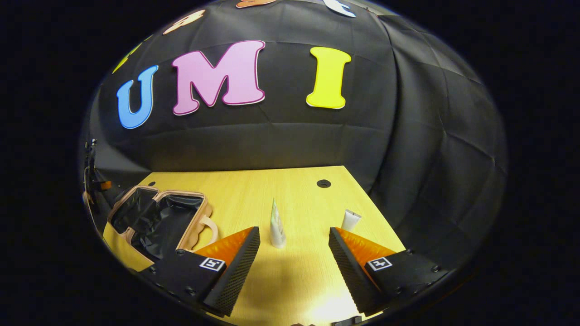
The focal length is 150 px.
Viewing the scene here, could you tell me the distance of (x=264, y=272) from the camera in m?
0.23

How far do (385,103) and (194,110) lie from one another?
80.6 centimetres

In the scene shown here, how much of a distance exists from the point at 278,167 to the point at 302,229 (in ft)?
1.16

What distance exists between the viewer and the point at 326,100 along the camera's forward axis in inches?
19.01

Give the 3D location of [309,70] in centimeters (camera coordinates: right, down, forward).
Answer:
(6.6, -38.9, 40.6)

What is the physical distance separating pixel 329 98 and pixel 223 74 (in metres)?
0.40

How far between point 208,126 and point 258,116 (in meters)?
0.20

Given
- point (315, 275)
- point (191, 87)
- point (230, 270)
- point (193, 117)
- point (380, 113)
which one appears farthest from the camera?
point (380, 113)

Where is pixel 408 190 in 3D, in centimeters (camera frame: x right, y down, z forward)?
(59.3, 13.7, 54.9)

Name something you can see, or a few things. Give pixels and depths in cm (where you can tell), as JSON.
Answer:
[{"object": "upright tube", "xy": [276, 226], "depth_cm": 24.3}, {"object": "suitcase", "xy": [158, 217]}]

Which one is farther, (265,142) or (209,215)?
(265,142)

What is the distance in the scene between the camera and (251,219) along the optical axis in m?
0.39

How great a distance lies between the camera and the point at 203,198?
370 mm

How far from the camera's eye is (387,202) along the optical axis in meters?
0.67

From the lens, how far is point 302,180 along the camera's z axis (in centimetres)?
58.2

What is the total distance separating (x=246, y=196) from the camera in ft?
1.60

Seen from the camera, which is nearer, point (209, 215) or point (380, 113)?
point (209, 215)

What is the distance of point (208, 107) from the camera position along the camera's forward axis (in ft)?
1.39
